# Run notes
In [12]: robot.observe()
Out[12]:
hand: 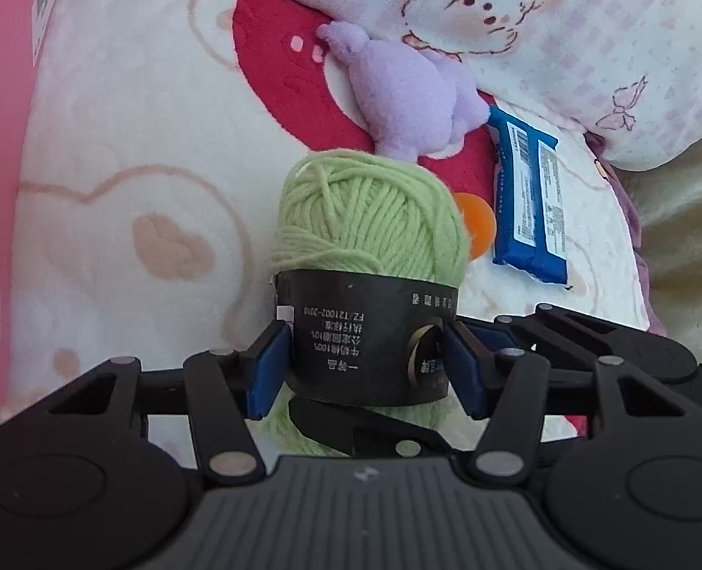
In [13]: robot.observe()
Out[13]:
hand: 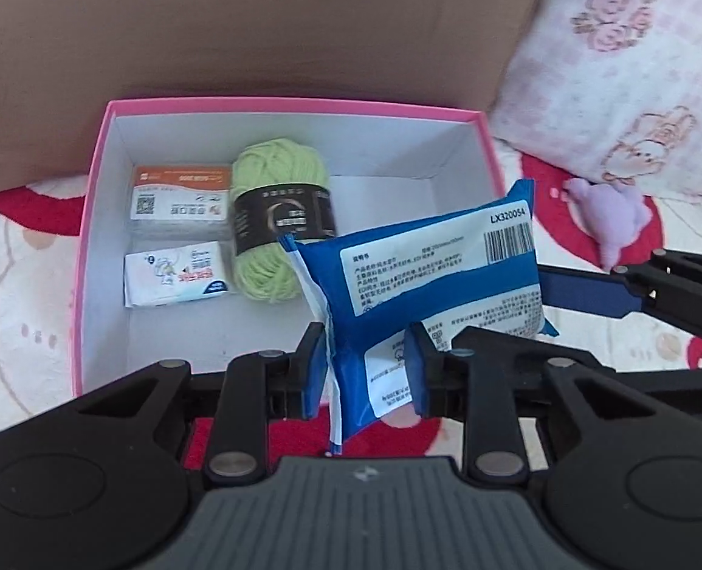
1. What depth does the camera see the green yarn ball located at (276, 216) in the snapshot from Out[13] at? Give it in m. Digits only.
0.311
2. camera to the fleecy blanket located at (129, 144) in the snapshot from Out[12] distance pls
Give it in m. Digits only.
0.180
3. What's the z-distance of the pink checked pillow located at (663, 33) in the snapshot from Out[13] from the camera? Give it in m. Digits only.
0.290
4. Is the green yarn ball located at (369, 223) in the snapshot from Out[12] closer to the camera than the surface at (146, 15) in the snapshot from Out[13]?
Yes.
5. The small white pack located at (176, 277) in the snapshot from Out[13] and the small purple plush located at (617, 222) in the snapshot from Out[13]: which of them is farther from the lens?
small purple plush
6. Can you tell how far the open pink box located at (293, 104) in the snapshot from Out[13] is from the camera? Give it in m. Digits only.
0.301
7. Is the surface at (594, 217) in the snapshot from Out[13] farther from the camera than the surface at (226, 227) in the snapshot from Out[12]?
Yes.
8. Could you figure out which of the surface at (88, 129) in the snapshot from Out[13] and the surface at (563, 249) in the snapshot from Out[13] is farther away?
surface at (563, 249) in the snapshot from Out[13]
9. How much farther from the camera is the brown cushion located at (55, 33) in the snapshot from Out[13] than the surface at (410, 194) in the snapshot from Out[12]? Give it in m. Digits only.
0.087
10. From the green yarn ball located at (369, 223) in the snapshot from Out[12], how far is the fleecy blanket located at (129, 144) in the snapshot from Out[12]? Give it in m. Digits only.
0.120
